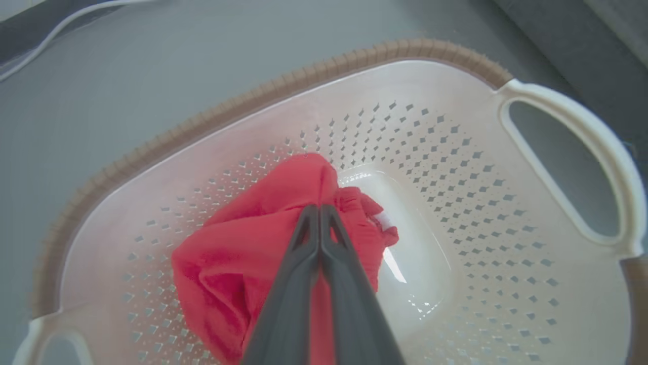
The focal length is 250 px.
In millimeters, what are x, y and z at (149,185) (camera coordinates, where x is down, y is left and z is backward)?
(6, 106, -149)

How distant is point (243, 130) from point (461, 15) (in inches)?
14.76

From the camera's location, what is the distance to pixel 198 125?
5.46 inches

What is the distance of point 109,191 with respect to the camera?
137 mm

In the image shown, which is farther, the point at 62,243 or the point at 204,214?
the point at 204,214

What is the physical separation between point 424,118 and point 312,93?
8.8 centimetres

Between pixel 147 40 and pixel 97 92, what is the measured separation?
0.099 m

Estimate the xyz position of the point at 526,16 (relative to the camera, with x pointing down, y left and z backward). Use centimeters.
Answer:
(-16.9, -21.5, -25.1)

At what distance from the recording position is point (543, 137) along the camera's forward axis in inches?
12.41

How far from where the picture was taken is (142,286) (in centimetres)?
17.8

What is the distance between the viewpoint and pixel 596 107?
0.233 metres

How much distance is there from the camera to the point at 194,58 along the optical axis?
1.107ft

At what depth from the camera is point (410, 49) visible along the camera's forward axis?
0.467 ft

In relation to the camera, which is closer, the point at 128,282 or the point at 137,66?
the point at 128,282

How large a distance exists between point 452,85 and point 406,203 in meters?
0.143

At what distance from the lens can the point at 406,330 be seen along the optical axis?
0.779 feet

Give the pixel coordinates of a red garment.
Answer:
(238, 253)

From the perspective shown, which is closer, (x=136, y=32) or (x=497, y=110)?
(x=497, y=110)
